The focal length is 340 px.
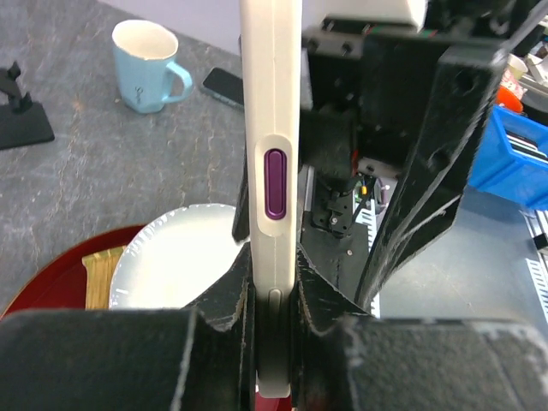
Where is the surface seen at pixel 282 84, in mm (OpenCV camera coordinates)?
(1, -26, 70)

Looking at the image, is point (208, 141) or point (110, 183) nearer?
point (110, 183)

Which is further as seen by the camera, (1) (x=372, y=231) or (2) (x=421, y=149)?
(1) (x=372, y=231)

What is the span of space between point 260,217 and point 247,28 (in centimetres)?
4.3

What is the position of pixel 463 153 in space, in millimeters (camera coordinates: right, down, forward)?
(88, -25, 158)

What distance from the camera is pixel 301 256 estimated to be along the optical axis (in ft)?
0.40

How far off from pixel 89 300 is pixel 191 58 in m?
0.47

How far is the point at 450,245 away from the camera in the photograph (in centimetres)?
59.9

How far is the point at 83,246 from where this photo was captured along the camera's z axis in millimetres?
366

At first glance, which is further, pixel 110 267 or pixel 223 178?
pixel 223 178

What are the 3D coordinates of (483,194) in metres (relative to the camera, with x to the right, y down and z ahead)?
(0.439, -0.026, 0.715)

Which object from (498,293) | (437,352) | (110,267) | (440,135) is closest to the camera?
(437,352)

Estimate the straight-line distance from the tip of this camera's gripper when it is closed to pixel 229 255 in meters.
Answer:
0.26

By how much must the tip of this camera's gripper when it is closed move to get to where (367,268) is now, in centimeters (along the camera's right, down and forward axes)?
(4.5, 1.1, 1.3)

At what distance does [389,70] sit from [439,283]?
478 millimetres

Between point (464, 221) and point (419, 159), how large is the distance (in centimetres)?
58.2

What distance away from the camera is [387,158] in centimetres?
20.4

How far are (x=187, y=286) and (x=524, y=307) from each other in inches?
22.71

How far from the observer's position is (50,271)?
1.131 ft

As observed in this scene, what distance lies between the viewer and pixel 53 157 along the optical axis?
43.4 cm

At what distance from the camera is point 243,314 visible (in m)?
0.08

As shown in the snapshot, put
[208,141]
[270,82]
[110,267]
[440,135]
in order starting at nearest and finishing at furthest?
[270,82] → [440,135] → [110,267] → [208,141]

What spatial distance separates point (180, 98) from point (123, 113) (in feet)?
0.30

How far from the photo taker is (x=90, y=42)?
1.850 ft

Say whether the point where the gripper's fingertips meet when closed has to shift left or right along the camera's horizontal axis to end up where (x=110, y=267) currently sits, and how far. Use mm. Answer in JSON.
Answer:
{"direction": "left", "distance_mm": 178}

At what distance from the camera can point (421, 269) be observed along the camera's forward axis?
21.49 inches

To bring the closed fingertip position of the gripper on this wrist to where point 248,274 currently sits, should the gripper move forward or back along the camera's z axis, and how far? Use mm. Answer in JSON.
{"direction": "back", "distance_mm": 46}
